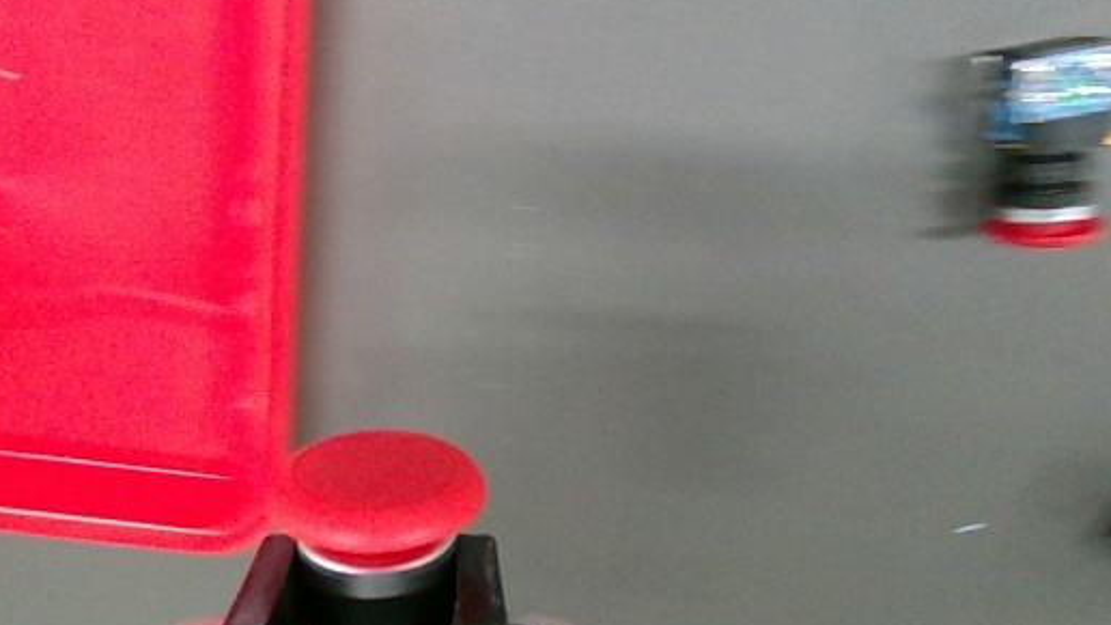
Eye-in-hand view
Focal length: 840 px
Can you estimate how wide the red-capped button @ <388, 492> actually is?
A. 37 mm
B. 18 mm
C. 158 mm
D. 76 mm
A.
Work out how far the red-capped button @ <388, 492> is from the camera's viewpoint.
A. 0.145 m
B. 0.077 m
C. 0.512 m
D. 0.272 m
A.
